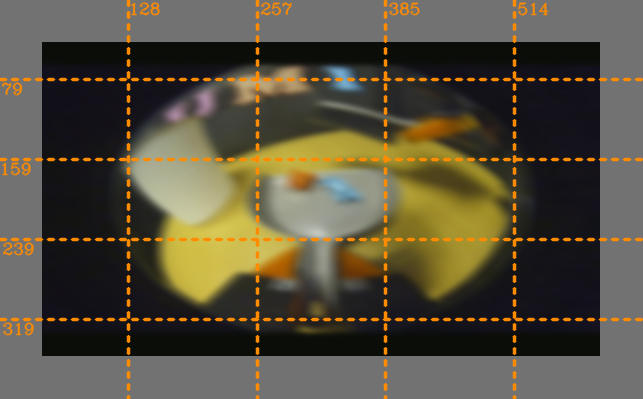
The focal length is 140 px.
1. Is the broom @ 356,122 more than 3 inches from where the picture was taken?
Yes.
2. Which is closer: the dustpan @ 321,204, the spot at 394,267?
spot at 394,267
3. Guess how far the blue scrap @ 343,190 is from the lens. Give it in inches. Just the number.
7.9
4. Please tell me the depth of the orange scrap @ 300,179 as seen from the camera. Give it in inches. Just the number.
8.5
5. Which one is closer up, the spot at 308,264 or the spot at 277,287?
spot at 277,287
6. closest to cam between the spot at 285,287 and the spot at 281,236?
spot at 285,287
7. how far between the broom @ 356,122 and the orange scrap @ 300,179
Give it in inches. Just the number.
5.2
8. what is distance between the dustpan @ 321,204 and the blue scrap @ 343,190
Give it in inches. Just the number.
1.6
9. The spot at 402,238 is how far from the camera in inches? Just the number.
6.0
